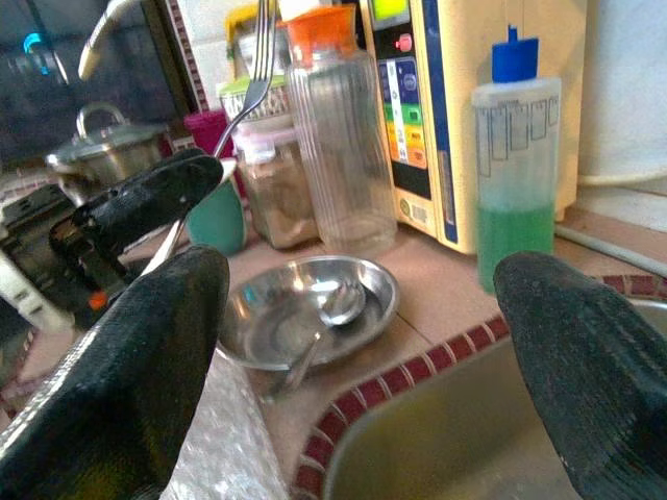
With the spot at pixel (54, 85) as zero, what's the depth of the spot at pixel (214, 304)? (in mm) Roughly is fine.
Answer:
-794
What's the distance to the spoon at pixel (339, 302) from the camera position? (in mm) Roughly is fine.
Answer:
383
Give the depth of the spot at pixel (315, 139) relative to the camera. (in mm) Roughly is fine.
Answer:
429
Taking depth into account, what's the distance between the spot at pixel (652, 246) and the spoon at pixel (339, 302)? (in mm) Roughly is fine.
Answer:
287
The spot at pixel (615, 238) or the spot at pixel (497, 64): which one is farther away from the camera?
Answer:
spot at pixel (615, 238)
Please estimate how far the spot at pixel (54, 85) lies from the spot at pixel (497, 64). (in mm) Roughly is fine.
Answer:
944
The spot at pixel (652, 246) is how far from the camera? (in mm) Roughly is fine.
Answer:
375
